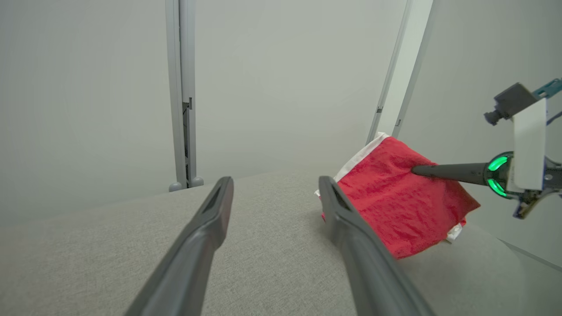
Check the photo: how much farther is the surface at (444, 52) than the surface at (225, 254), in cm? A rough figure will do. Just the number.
56
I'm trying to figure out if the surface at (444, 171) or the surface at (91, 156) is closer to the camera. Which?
surface at (444, 171)
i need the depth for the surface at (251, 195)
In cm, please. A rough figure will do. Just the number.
41
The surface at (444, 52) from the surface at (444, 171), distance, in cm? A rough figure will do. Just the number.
85
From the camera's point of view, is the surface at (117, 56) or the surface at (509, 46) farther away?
surface at (509, 46)
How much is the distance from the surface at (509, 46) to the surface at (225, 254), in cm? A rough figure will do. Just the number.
103
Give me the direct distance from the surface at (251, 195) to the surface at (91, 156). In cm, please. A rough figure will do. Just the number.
43
